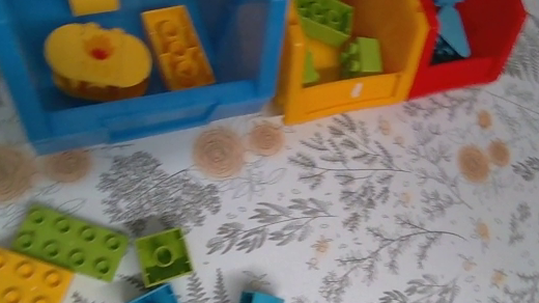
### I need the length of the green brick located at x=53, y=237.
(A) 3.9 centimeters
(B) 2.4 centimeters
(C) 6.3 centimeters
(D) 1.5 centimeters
C

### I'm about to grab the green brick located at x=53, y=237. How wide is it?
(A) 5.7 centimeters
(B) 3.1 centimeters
B

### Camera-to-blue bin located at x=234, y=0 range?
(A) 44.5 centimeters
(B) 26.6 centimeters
B

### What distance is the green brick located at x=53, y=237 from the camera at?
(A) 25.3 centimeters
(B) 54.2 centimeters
A

